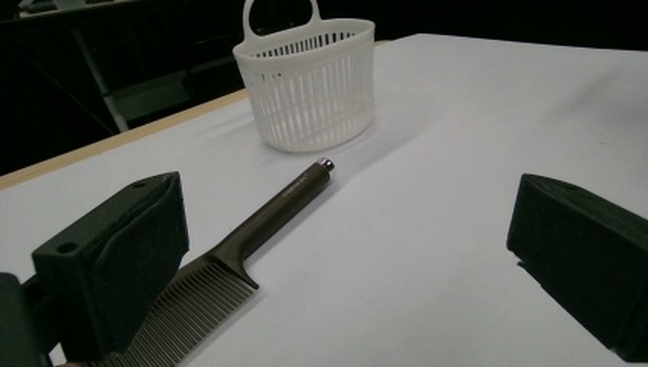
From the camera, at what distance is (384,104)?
394 millimetres

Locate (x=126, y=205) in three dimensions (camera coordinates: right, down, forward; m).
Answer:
(-0.044, 0.005, 0.073)

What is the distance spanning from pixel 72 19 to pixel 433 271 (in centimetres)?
108.9

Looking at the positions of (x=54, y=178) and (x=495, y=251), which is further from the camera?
(x=54, y=178)

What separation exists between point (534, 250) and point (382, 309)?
0.11m

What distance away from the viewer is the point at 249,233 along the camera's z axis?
0.712 feet

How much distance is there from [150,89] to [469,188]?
164.5 cm

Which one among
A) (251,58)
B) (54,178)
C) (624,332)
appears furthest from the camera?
(54,178)

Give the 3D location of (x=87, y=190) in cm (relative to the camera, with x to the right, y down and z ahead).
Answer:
(-22.2, 0.6, 30.9)

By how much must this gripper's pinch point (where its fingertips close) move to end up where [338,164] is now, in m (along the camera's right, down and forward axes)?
(0.003, -0.019, 0.186)

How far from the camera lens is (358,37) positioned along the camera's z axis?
277 mm

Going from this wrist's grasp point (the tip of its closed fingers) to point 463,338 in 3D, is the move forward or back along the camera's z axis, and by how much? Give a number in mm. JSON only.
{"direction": "forward", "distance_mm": 47}

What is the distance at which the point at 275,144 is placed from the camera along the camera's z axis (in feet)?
1.05

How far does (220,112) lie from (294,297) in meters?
0.31

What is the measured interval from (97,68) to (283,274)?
5.182 feet

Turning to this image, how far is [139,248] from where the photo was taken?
7.2 cm

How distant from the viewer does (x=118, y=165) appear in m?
0.34

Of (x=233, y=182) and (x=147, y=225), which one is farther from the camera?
(x=233, y=182)

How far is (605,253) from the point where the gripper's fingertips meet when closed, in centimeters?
6.7

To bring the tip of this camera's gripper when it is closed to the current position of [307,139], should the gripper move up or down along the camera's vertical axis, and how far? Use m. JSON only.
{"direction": "up", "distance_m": 0.042}

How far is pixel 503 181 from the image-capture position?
9.99 inches

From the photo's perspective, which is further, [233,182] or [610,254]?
[233,182]

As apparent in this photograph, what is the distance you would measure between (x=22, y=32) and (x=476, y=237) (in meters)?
1.12

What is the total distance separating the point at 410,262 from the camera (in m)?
0.20

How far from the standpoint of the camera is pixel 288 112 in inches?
11.45

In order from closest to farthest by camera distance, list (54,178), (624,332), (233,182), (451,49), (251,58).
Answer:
1. (624,332)
2. (251,58)
3. (233,182)
4. (54,178)
5. (451,49)

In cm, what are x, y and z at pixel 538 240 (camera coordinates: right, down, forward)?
(5.1, 1.4, 7.8)
